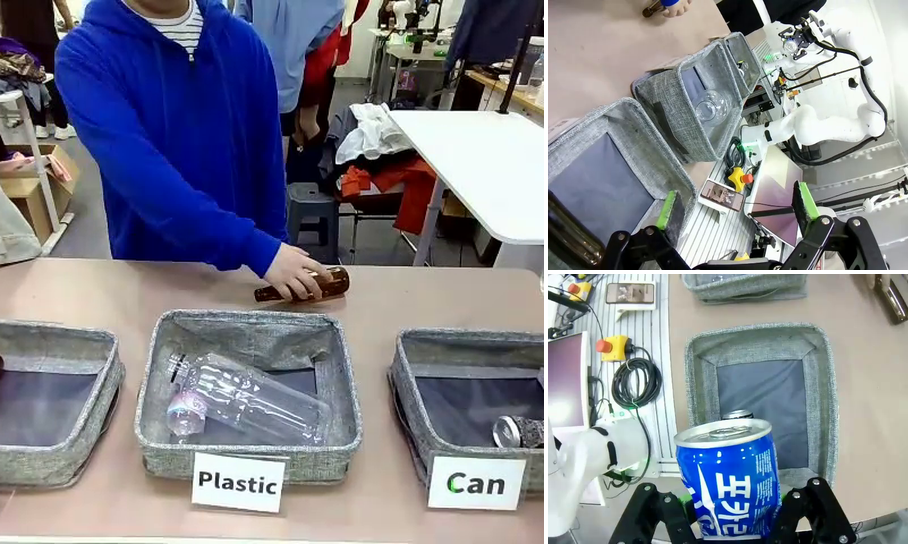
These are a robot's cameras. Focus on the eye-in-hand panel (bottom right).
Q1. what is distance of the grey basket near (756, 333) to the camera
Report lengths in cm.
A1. 30.2 centimeters

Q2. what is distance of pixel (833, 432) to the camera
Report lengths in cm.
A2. 27.4 centimeters

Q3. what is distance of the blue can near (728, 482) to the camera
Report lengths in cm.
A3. 9.0 centimeters

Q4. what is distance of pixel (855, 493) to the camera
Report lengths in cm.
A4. 34.6 centimeters

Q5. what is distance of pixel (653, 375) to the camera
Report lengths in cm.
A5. 52.3 centimeters

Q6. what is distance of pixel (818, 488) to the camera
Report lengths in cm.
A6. 10.1 centimeters

